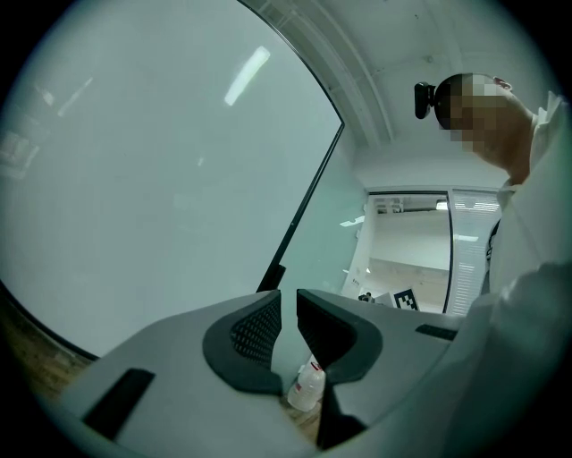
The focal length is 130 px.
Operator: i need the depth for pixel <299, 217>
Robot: Its depth is about 12in.
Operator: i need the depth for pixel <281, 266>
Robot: Its depth is about 11in.
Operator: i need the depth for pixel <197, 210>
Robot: Its depth is about 7in.
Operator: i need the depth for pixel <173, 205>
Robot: Its depth is about 6in.
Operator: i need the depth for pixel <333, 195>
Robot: Its depth is about 43in.
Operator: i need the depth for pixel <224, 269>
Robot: Its depth is about 8in.
